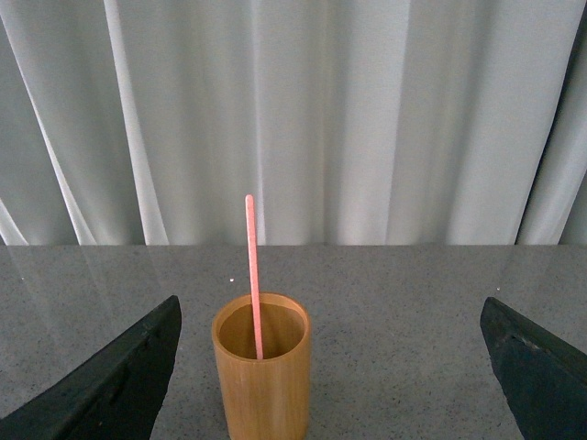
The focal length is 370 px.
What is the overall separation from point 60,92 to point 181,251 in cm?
29.5

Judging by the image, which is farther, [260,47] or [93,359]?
[260,47]

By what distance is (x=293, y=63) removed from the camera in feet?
1.609

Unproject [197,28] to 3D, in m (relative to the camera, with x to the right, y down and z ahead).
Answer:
(-0.131, -0.268, 0.496)

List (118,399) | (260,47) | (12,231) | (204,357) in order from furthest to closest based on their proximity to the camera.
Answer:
(12,231) > (260,47) > (204,357) > (118,399)

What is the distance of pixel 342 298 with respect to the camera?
0.522 metres

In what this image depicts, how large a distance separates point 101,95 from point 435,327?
58.3cm

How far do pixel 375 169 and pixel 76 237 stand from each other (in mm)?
548

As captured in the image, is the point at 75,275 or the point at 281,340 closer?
the point at 281,340

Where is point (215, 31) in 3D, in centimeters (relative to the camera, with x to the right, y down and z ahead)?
(-10.7, -26.6, 49.8)

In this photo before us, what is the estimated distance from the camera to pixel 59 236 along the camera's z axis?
26.21 inches

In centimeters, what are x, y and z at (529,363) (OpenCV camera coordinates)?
(5.3, 3.1, 8.1)

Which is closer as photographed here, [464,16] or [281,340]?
[281,340]

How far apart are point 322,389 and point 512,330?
34.5 centimetres

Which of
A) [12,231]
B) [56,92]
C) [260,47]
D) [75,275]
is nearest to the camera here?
[260,47]

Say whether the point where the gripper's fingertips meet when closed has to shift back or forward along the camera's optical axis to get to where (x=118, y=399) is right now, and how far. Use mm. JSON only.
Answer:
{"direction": "back", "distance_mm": 30}

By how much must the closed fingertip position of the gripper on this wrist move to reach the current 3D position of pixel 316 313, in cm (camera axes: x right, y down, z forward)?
(2.4, 9.7, 39.6)

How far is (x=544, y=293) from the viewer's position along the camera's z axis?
526mm

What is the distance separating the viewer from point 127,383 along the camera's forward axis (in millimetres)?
73

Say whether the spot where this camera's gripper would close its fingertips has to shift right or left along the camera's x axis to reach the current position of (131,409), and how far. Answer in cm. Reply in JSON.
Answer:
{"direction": "left", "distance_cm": 4.2}

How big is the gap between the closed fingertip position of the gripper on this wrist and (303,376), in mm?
222

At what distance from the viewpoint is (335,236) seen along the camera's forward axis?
65.7 centimetres

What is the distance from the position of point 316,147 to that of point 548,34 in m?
0.338

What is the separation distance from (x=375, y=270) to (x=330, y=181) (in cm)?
16.3

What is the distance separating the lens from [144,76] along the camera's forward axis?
493 millimetres

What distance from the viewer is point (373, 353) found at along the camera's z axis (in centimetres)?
43.6

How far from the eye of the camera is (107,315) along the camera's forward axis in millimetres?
500
